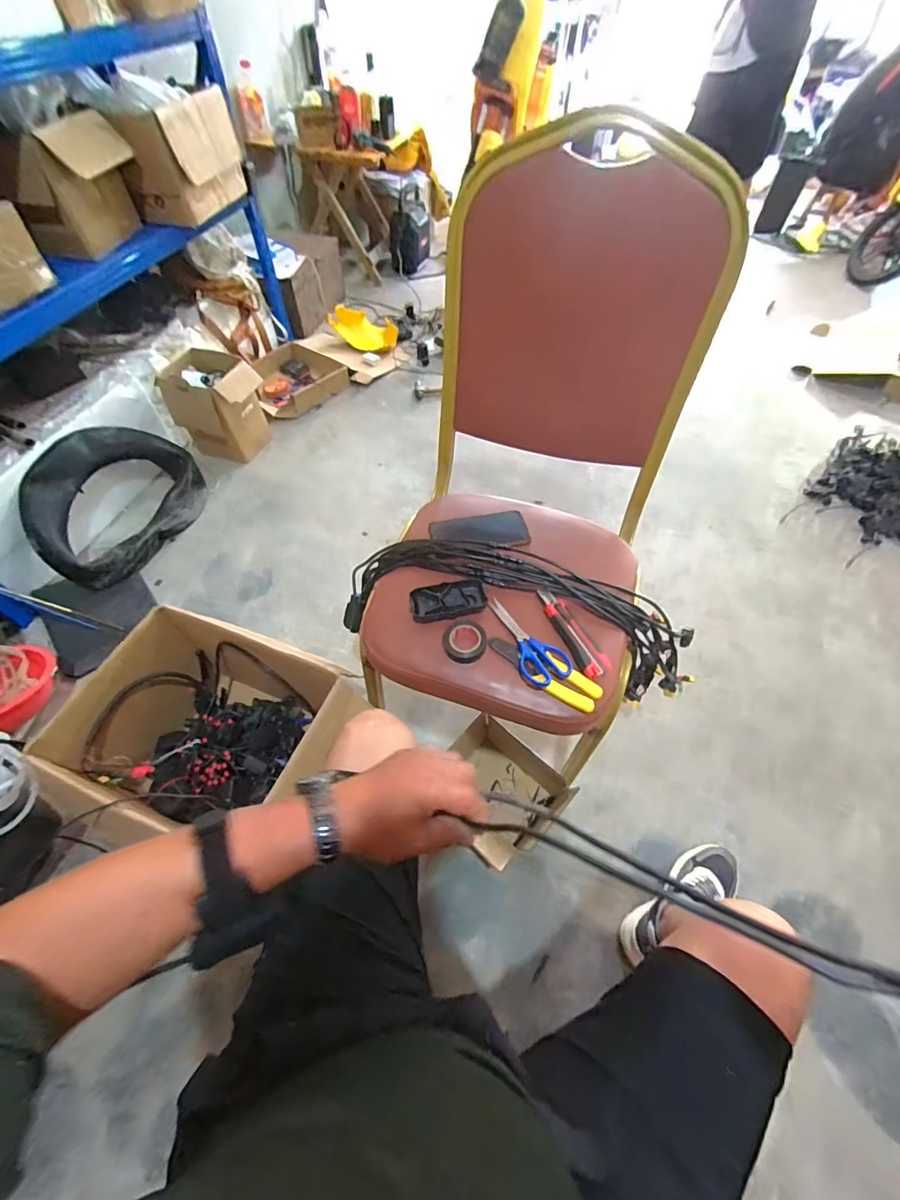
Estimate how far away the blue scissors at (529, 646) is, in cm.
64.1
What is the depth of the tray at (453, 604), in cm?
68.4
